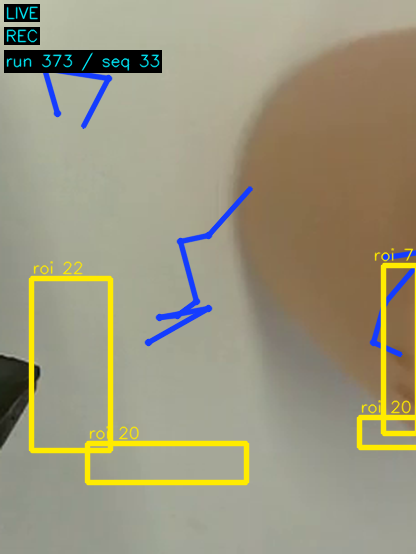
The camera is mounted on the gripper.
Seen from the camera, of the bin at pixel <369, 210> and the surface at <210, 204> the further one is the surface at <210, 204>.
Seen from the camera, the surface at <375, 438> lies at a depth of 59 cm.
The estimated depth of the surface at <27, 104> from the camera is 43 cm.
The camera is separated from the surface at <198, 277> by 50 cm.
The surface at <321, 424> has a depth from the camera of 57 cm.
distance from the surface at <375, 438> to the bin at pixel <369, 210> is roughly 33 cm
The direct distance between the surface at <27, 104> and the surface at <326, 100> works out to 18 cm.
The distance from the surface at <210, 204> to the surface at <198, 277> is 5 cm.
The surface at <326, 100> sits 37 cm from the camera.
